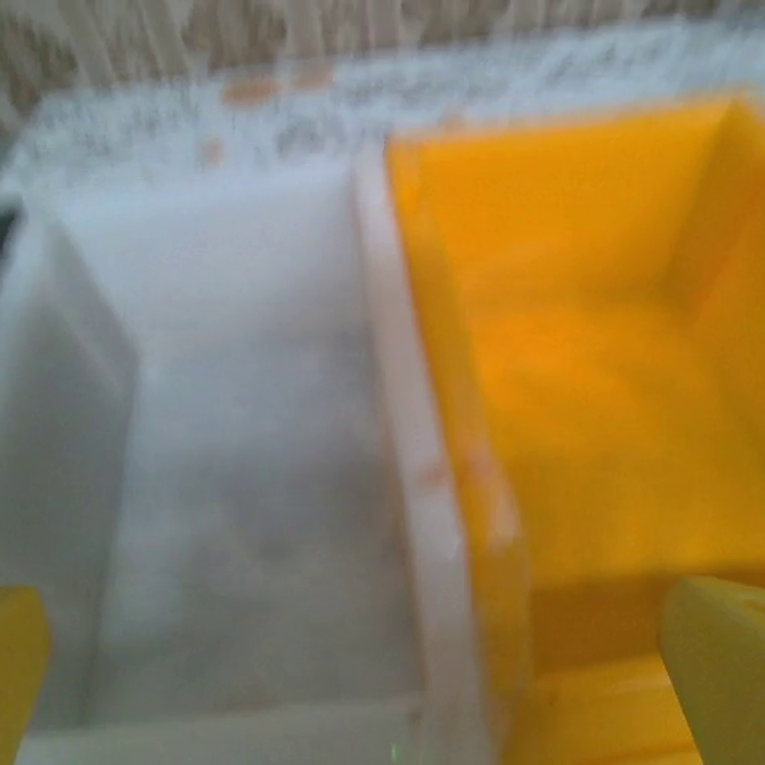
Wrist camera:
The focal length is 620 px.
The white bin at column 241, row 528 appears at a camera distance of 0.212 m.
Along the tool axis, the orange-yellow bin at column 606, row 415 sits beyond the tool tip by 0.122 m.
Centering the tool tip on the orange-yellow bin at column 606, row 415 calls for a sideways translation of 0.092 m to the right.
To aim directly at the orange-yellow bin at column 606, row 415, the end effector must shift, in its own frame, down.
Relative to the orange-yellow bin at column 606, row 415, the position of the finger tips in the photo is lower.
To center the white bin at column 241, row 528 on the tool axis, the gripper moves 0.036 m to the left and 0.065 m down.
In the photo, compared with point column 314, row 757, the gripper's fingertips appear higher.
